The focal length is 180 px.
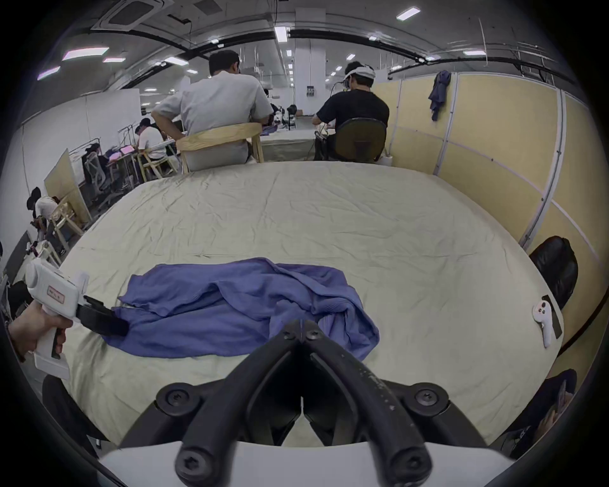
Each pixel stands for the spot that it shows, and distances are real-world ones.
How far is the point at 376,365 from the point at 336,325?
0.083 m

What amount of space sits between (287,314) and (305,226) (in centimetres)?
24.8

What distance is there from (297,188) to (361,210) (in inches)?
9.56

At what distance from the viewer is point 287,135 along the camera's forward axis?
6.013 feet

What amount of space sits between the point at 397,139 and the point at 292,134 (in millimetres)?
1280

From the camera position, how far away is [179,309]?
231mm

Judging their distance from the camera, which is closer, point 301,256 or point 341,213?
point 301,256

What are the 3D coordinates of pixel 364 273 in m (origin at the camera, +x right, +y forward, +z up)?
(0.109, 0.312, -0.054)

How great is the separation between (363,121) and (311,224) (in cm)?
111.7

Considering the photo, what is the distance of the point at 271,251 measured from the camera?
360 mm

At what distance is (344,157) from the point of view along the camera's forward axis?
1.312 metres

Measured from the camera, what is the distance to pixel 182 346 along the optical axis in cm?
19.6

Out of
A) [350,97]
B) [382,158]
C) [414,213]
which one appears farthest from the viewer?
[382,158]

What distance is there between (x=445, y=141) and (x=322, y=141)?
1.089m

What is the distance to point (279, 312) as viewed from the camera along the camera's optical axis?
21.9cm

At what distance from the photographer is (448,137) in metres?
0.996

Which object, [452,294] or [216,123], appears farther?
[216,123]

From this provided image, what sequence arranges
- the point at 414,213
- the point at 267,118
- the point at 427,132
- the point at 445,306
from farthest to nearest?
the point at 427,132, the point at 267,118, the point at 414,213, the point at 445,306

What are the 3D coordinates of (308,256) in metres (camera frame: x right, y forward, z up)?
(0.008, 0.347, -0.025)

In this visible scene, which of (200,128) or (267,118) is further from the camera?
(267,118)

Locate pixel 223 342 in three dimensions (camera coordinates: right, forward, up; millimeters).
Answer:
(-111, 205, -134)

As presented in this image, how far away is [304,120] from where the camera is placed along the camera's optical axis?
494.8 centimetres

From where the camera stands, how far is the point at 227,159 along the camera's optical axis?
2.971ft
